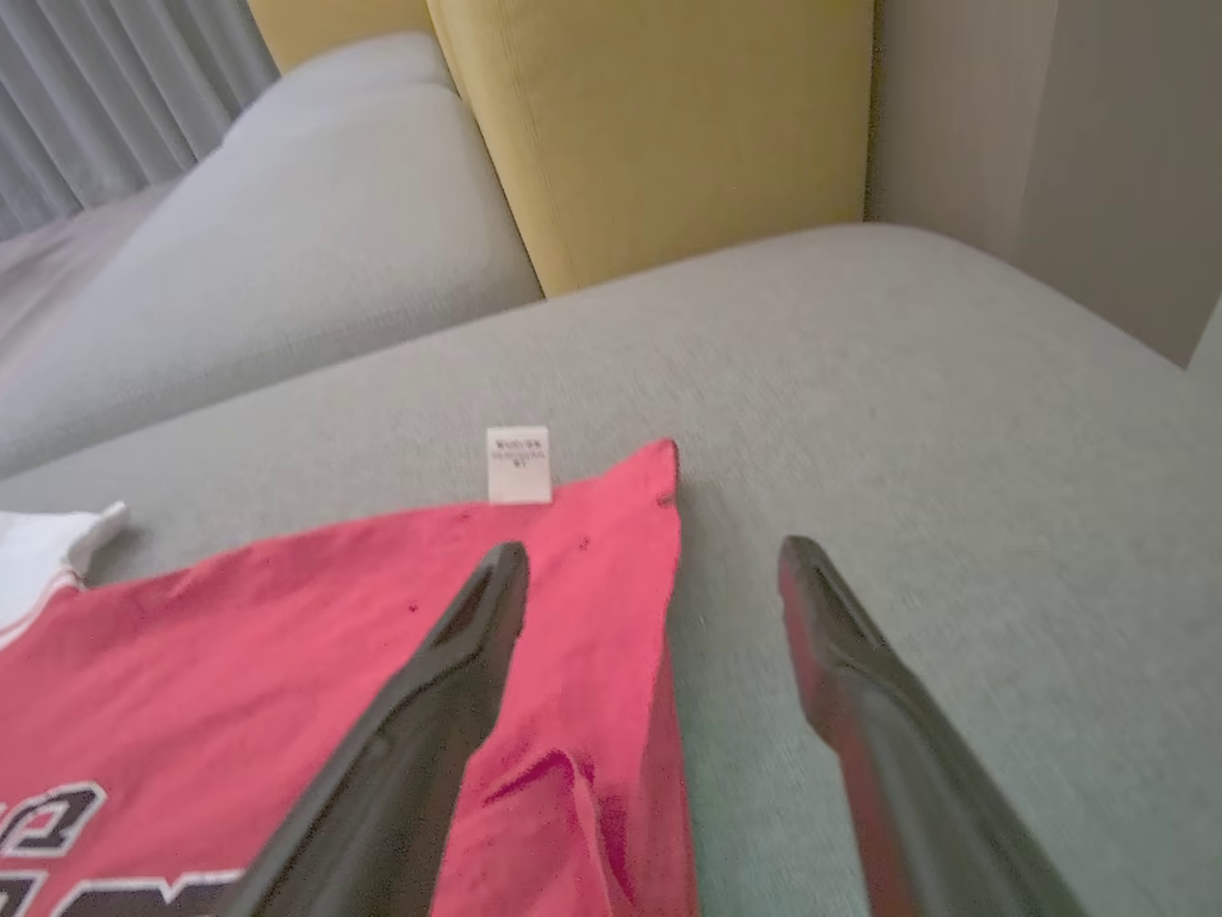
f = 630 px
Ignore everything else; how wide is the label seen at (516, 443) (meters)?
0.026 meters
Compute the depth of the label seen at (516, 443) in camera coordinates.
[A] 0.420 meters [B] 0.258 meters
[B] 0.258 meters
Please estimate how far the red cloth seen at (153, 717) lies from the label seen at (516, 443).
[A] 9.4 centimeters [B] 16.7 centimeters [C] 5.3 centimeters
[B] 16.7 centimeters
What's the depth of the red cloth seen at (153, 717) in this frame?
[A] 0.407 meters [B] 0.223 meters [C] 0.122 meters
[B] 0.223 meters
